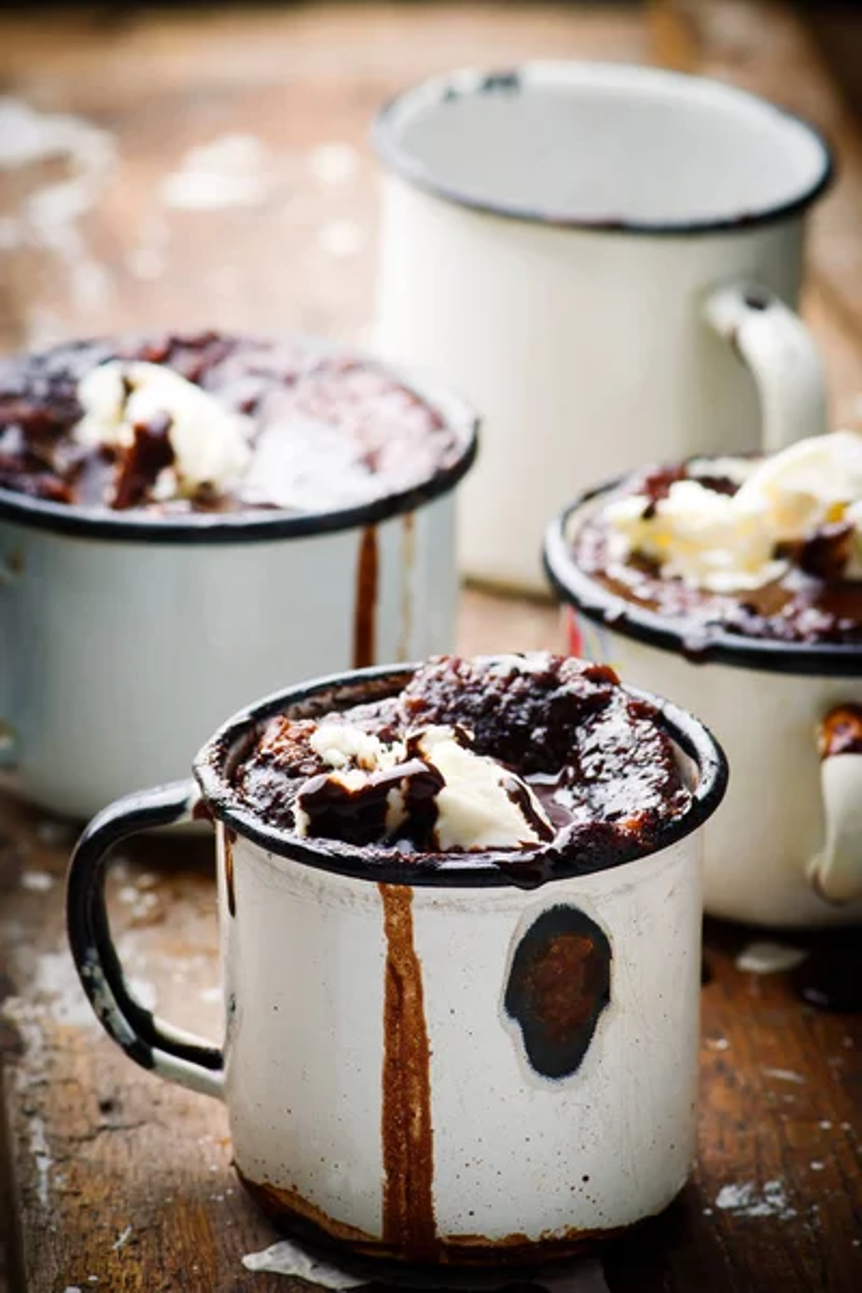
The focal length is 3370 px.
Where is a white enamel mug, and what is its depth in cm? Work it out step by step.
Position in the image: (432, 1018)
Opposite edges: (70, 901), (690, 1102)
Size in the image = sqrt((690 - 70)^2 + (1102 - 901)^2) = 652 px
True size ≈ 10.5 cm
Depth = focal length * true size / size in the image = 3370 * 10.5 / 652 = 54.3 cm
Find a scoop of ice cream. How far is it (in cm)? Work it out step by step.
Position in the image: (416, 794)
Opposite edges: (309, 779), (544, 811)
Size in the image = sqrt((544 - 309)^2 + (811 - 779)^2) = 237 px
True size ≈ 3.8 cm
Depth = focal length * true size / size in the image = 3370 * 3.8 / 237 = 54.0 cm
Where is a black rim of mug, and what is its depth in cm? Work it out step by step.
Position in the image: (427, 865)
Opposite edges: (199, 783), (716, 804)
Size in the image = sqrt((716 - 199)^2 + (804 - 783)^2) = 517 px
True size ≈ 8.5 cm
Depth = focal length * true size / size in the image = 3370 * 8.5 / 517 = 55.4 cm
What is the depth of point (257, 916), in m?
0.547
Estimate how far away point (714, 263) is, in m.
0.759
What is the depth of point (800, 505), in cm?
65.3
